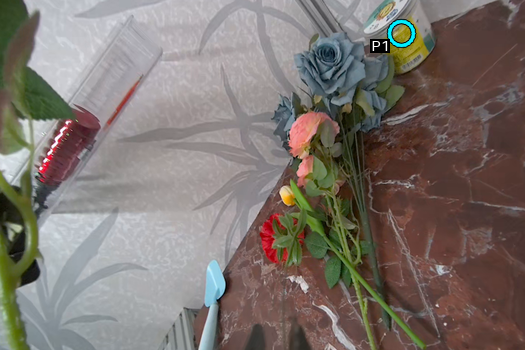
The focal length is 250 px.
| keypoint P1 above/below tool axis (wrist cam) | 12 centimetres up |
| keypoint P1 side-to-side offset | 19 centimetres to the right |
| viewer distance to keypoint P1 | 38 centimetres |
